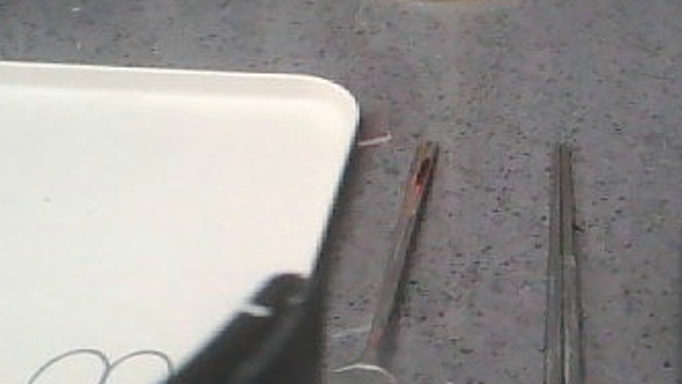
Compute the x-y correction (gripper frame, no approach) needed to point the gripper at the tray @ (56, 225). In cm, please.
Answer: 17.9 centimetres left and 13.3 centimetres down.
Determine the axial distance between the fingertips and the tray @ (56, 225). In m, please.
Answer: Approx. 0.260 metres.
